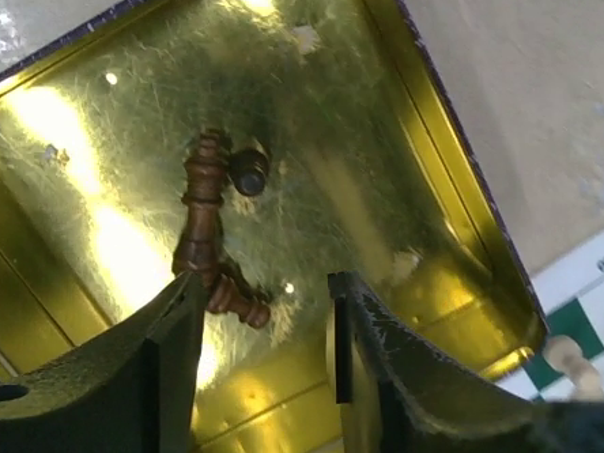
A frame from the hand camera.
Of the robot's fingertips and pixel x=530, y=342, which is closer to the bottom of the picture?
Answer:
pixel x=530, y=342
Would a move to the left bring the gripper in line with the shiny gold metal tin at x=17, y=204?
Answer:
yes
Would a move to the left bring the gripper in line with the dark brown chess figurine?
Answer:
yes
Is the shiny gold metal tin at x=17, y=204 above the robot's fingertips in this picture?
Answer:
yes
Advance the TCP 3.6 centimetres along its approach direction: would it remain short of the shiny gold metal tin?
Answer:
yes
